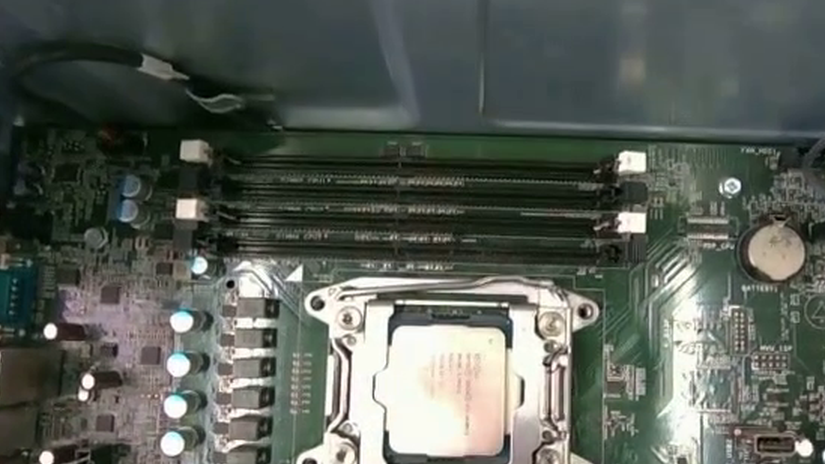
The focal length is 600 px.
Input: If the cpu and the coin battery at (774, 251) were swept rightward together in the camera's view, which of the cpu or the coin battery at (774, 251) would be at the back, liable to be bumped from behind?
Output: The cpu.
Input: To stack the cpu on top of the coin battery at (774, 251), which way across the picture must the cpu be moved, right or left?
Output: Right.
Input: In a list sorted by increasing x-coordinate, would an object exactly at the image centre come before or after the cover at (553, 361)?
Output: Before.
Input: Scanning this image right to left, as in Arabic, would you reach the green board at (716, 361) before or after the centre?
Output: Before.
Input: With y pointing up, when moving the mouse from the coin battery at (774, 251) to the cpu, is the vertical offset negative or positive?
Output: Negative.
